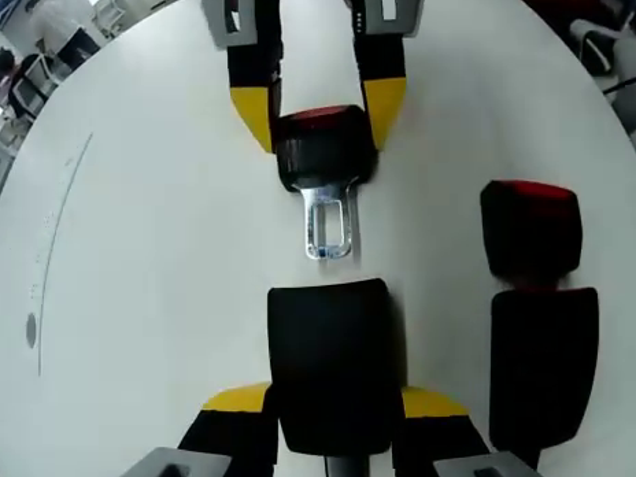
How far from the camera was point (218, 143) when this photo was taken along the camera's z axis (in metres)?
0.195

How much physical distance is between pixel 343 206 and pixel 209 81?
19.4 centimetres

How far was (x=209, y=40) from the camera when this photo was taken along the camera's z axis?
272 millimetres

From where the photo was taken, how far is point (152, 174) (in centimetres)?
20.3

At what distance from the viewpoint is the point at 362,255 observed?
0.473 feet

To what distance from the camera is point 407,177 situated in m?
0.153

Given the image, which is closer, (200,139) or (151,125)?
(200,139)

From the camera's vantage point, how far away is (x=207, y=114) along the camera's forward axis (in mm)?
211

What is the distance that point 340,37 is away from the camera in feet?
0.704

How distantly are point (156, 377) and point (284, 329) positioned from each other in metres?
0.107

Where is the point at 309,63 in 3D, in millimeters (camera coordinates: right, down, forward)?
(-9, -143, 207)

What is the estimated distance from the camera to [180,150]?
204mm

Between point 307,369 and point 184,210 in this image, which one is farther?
point 184,210

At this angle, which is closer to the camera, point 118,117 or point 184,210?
point 184,210

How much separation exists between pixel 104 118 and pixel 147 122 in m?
0.119

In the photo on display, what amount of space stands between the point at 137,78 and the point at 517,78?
1.388 feet

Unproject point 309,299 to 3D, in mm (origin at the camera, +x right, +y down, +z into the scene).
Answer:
(-4, 24, 112)

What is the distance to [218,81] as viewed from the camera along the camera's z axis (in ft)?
0.744

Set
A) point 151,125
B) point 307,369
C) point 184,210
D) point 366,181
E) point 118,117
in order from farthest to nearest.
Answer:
point 118,117 > point 151,125 > point 184,210 > point 366,181 > point 307,369

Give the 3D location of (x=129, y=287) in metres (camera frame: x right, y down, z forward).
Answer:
(-0.134, 0.033, 0.172)

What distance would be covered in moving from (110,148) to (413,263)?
12.07 inches

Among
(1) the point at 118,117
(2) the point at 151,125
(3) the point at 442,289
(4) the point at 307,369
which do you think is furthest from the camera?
(1) the point at 118,117

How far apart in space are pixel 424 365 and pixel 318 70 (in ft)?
0.701
